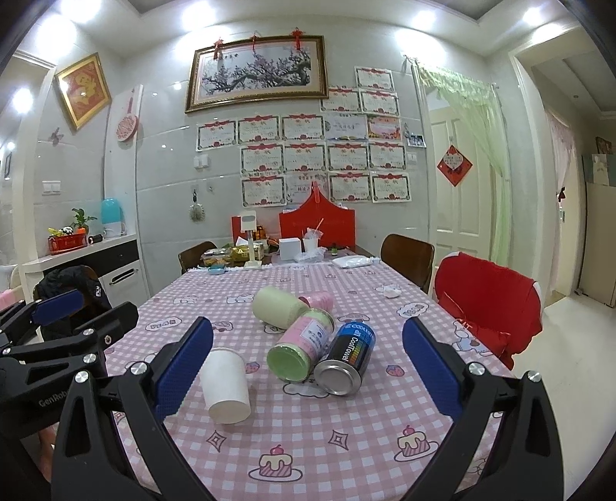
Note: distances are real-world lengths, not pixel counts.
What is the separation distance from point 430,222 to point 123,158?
91.14 inches

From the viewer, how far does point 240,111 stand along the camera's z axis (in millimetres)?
1316

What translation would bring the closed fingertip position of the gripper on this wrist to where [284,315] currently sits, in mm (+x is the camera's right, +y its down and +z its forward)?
(-42, 85, 316)

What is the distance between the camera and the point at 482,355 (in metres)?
0.30

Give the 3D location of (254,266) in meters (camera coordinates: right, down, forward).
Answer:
(-0.212, 0.061, 0.967)

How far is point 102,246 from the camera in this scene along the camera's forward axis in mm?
1043

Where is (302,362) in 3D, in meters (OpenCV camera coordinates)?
(-0.005, 0.151, 0.302)

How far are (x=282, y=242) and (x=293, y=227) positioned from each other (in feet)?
0.72

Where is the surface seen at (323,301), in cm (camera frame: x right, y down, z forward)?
(3.8, 10.7, 50.5)

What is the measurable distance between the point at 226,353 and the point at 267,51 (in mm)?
1805

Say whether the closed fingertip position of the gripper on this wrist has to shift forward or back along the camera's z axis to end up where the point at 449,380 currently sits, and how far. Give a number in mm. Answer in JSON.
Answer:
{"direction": "back", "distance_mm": 64}

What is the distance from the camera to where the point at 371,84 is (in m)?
1.31

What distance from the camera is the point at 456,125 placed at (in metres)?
1.79

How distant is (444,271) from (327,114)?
118.9 cm

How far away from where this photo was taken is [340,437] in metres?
0.21

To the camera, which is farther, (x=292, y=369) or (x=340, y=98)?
(x=340, y=98)

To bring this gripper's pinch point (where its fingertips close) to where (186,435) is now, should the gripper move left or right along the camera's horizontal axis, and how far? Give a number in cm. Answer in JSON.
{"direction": "left", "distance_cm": 14.9}

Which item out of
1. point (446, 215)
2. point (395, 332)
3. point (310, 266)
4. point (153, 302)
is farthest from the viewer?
point (446, 215)

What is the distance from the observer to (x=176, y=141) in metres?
1.33

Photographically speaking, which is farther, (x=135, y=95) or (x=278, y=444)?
(x=135, y=95)

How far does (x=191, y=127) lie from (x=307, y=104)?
791 millimetres

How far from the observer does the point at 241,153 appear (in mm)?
1375

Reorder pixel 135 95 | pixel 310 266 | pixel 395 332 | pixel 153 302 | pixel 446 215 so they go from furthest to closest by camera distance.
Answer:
pixel 446 215 > pixel 135 95 > pixel 310 266 > pixel 153 302 > pixel 395 332

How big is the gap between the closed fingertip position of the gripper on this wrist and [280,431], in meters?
0.20

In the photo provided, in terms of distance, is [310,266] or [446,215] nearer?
[310,266]

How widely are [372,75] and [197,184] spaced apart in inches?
56.16

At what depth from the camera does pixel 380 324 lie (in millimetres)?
470
